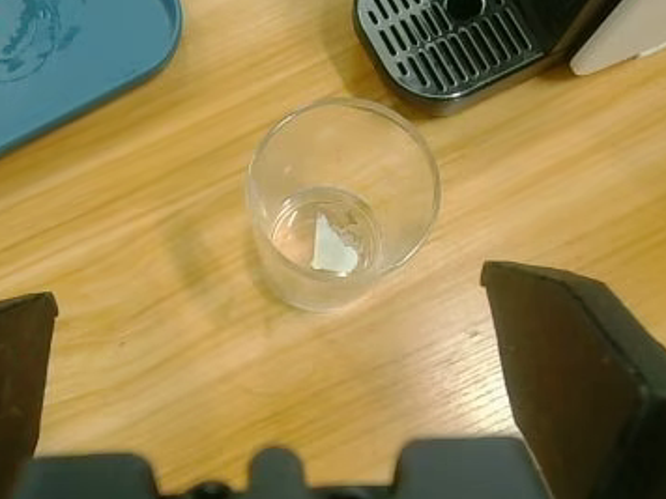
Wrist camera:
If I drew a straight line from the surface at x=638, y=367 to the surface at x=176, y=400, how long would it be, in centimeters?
About 22.4 centimeters.

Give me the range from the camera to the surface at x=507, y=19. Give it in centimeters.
About 31.0 centimeters.

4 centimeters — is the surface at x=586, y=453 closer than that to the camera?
No.

